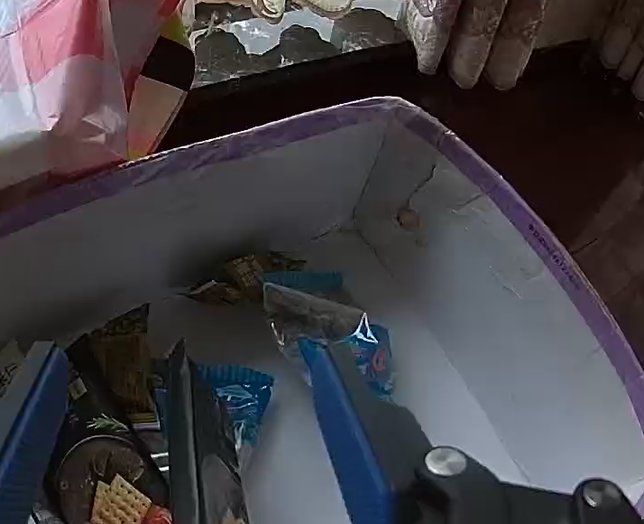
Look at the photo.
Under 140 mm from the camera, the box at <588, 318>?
no
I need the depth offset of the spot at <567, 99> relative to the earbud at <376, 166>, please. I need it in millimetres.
This image doesn't seem to have an earbud in it.
